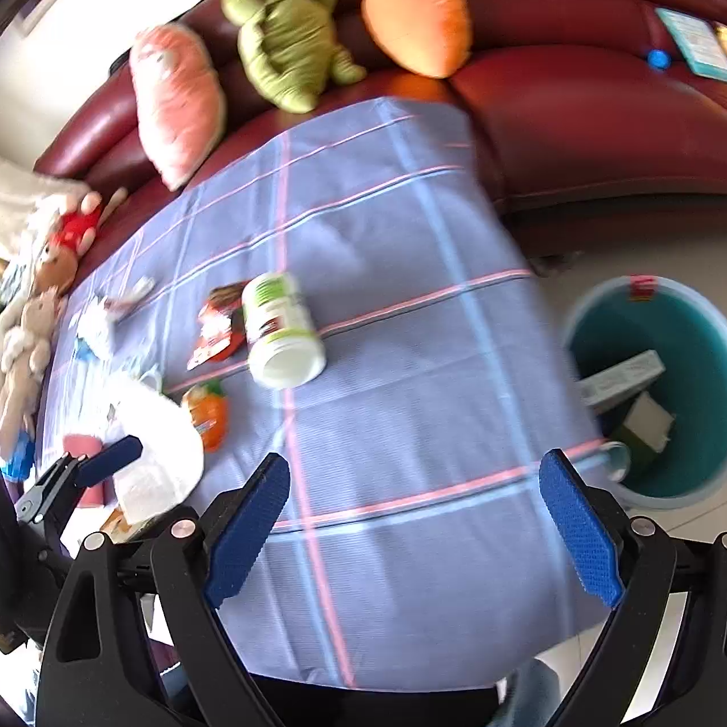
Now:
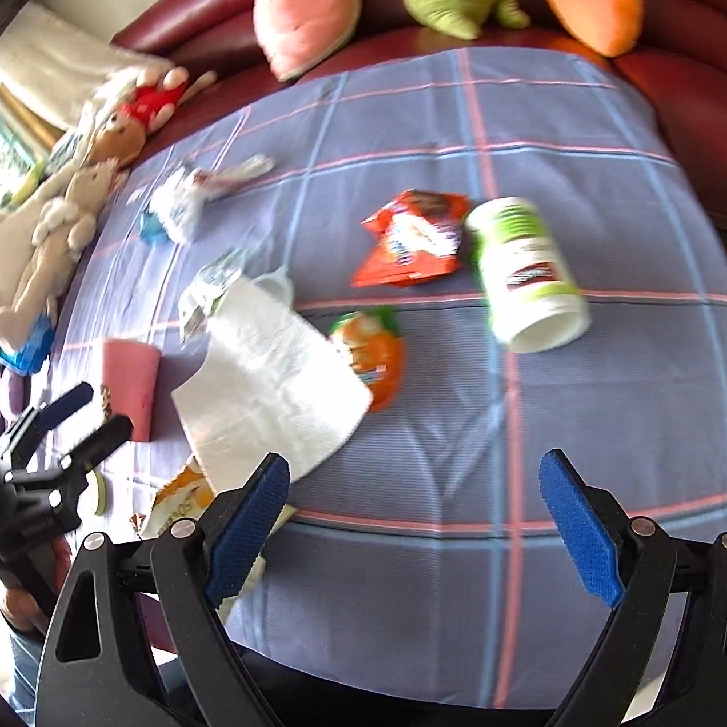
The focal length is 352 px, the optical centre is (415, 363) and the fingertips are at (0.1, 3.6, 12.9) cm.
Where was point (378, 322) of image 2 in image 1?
[205, 389]
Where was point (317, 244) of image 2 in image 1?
[179, 342]
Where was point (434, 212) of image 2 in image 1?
[227, 300]
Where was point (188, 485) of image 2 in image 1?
[115, 519]
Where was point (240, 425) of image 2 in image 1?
[145, 478]
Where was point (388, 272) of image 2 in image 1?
[205, 352]
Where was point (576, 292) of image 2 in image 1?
[299, 332]
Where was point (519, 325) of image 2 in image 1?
[261, 369]
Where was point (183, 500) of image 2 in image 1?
[112, 529]
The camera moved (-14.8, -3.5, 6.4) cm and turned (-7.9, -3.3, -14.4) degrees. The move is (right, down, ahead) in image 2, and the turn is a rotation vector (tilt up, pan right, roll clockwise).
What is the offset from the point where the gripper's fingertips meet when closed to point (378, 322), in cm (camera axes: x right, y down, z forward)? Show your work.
In image 1: (205, 389)
Lens distortion: too large to triangulate
Depth ≈ 22.4 cm
Right of the camera = (x − centre x) × depth / focal length = (378 − 415) × 22.4 / 352 = -2.4 cm
Down from the camera = (y − centre y) × depth / focal length = (322 − 363) × 22.4 / 352 = -2.6 cm
From the fingertips = (right, down, depth) − fingertips = (-2.4, -2.6, 22.4) − (0.1, 3.6, 12.9) = (-2.5, -6.2, 9.5) cm
Between the fingers? no
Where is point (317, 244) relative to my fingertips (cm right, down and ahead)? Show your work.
In image 1: (179, 342)
Lens distortion: too large to triangulate
Depth ≈ 27.5 cm
Right of the camera ≈ -8.2 cm
Down from the camera ≈ -9.9 cm
From the fingertips = (right, down, depth) − fingertips = (-8.2, -9.9, 27.5) − (0.1, 3.6, 12.9) = (-8.3, -13.5, 14.6) cm
Between the fingers? no
